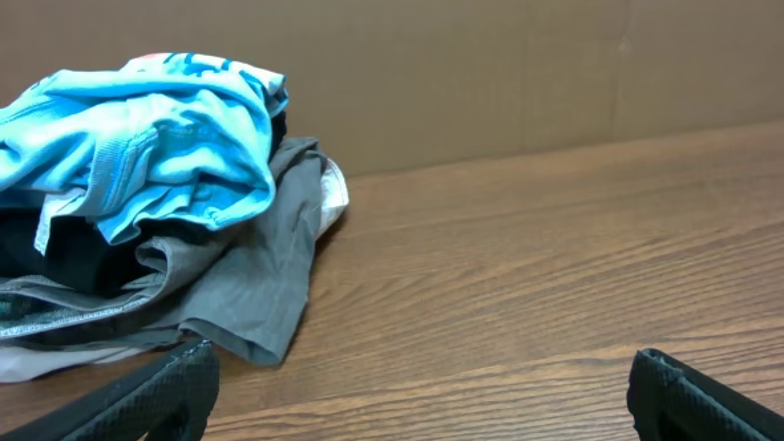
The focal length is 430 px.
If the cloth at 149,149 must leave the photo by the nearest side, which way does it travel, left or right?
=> left
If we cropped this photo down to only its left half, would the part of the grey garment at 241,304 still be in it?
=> yes
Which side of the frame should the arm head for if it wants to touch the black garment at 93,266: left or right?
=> left
